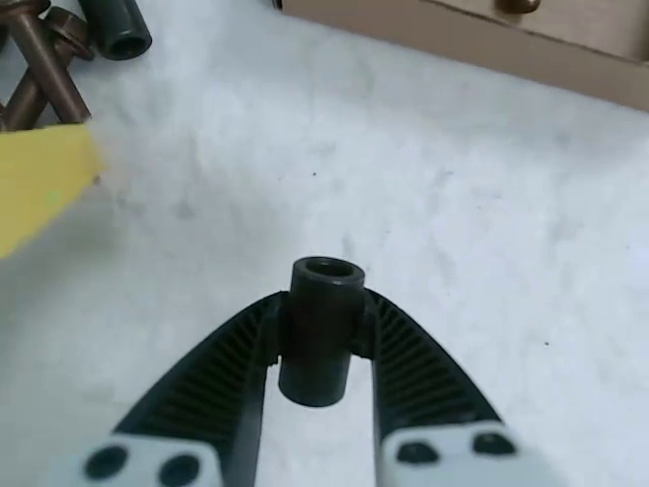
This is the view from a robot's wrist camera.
**Question:** how big is the short black cylindrical sleeve lengthwise
**Answer:** 4 cm

**Question:** Could you estimate how far the short black cylindrical sleeve is from the camera?
**Answer:** 12 cm

**Question:** Determine the physical width of the short black cylindrical sleeve.
**Answer:** 2 cm

